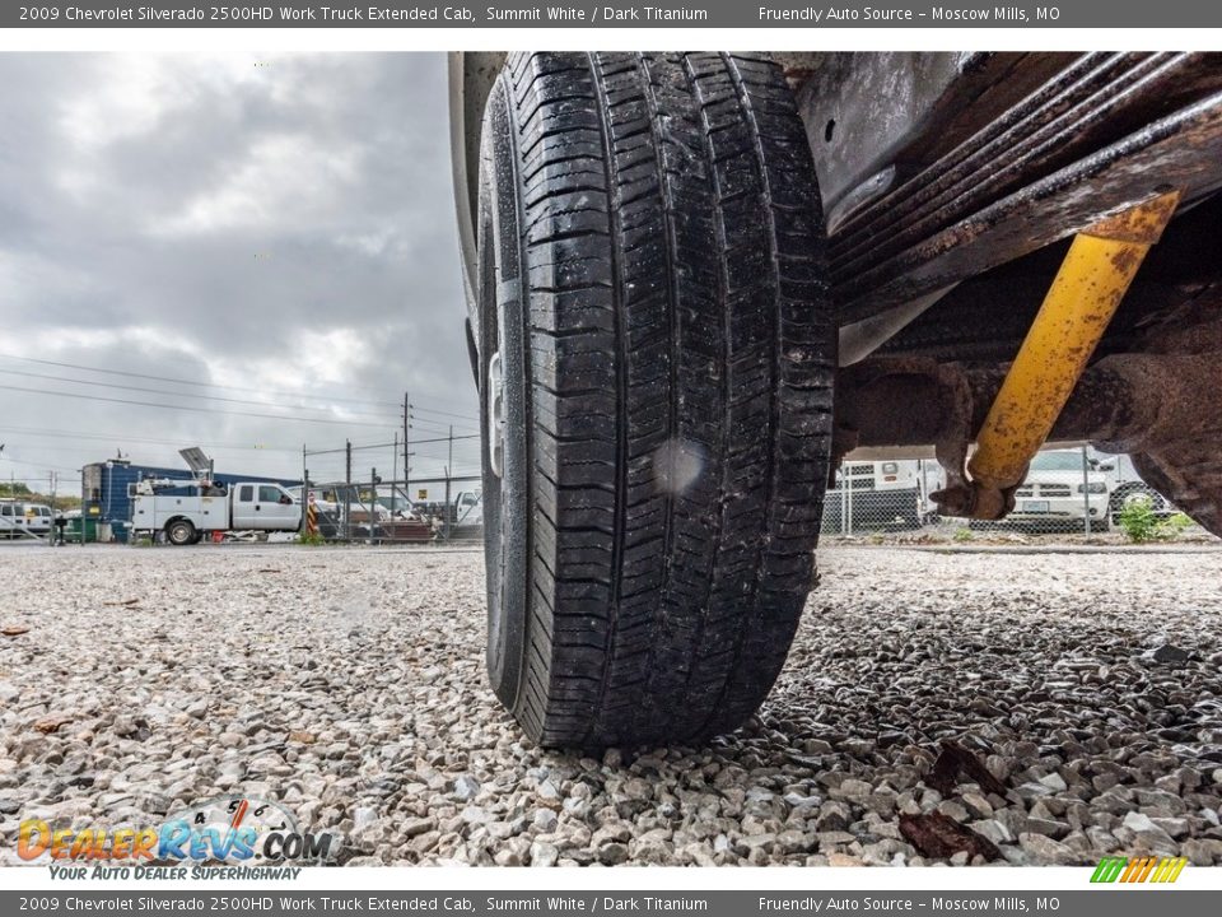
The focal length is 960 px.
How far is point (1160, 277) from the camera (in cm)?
127.7
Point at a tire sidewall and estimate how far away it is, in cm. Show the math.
Position in the image: (513, 401)
Opposite edges: (498, 80), (508, 707)
Span in the image = sqrt((508 - 498)**2 + (707 - 80)**2) = 627 px
Real span ~ 69.3 cm
Distance from the camera = focal length * real span / span in the image = 960 * 69.3 / 627 = 106.1 cm
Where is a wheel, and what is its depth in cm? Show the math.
Position in the image: (646, 390)
Opposite edges: (646, 741), (651, 54)
Span in the image = sqrt((651 - 646)**2 + (741 - 54)**2) = 687 px
Real span ~ 70.9 cm
Distance from the camera = focal length * real span / span in the image = 960 * 70.9 / 687 = 99.1 cm
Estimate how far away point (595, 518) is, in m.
0.967
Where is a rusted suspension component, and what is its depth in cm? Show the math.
Position in the image: (1050, 361)
Opposite edges: (959, 513), (1160, 195)
Span in the image = sqrt((1160 - 959)**2 + (513 - 195)**2) = 376 px
Real span ~ 42.2 cm
Distance from the camera = focal length * real span / span in the image = 960 * 42.2 / 376 = 107.7 cm
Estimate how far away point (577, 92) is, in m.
1.026
